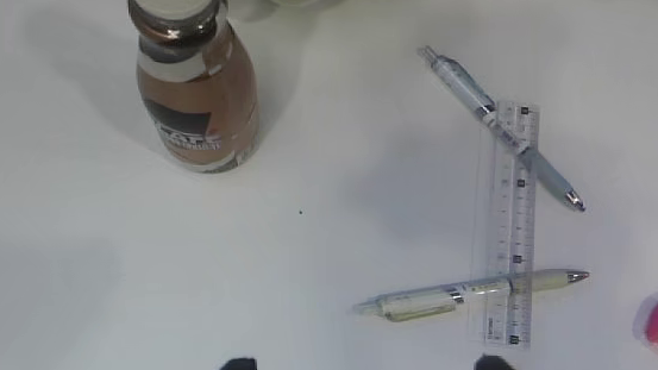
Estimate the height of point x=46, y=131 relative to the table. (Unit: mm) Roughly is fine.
0

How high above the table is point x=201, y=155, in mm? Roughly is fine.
38

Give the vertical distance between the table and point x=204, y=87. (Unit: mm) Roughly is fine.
103

